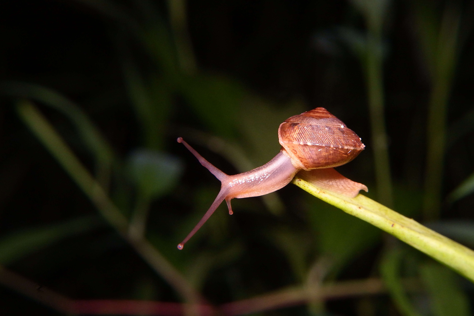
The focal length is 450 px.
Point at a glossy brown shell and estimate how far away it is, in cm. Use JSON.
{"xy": [318, 139], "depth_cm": 7.7}
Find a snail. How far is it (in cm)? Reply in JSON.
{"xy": [295, 156], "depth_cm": 7.9}
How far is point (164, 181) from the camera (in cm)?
11.7
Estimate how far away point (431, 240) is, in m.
0.06
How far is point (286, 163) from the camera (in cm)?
8.2
